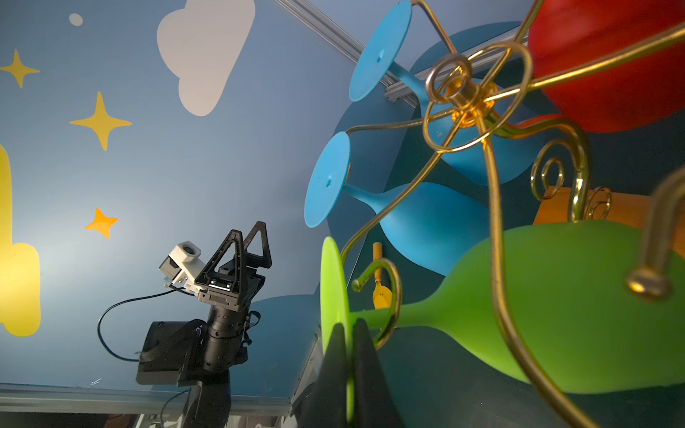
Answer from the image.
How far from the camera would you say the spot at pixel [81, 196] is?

~54.2cm

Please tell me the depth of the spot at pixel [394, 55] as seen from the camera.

~17.5cm

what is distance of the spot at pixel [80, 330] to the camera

~57.7cm

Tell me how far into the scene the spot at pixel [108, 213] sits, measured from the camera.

~56.6cm

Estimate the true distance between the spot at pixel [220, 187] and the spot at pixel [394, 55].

~60.4cm

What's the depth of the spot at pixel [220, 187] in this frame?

~65.0cm

